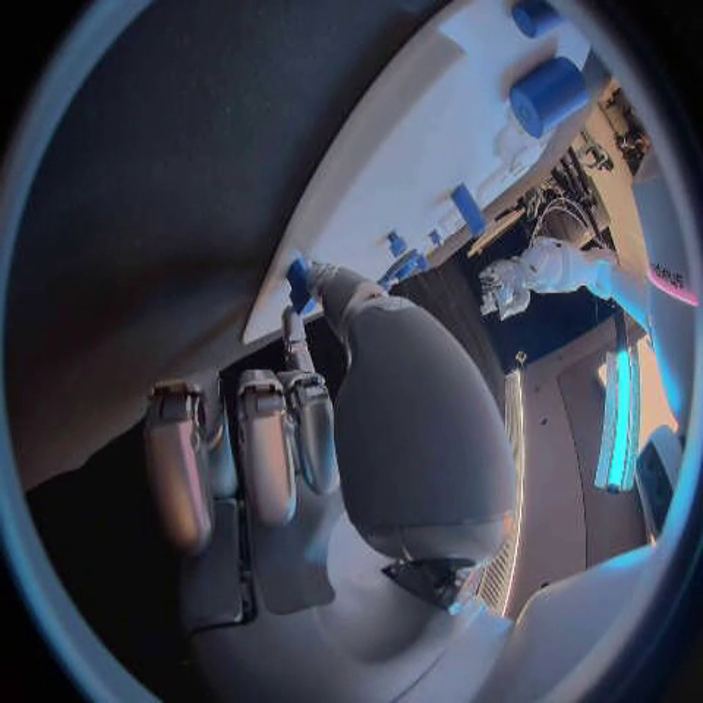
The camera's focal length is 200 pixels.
[INFO] point <214, 328> vs point <264, 232> nearer camera: Point <264, 232>
[INFO] camera depth of point <274, 176>: 3 inches
[INFO] point <251, 201> camera distance: 3 inches
[INFO] point <306, 249> distance to camera: 4 inches
[INFO] depth order point <204, 331> vs point <233, 252> - farther: Point <204, 331>
[INFO] point <264, 232> distance from point <204, 331>: 3 inches
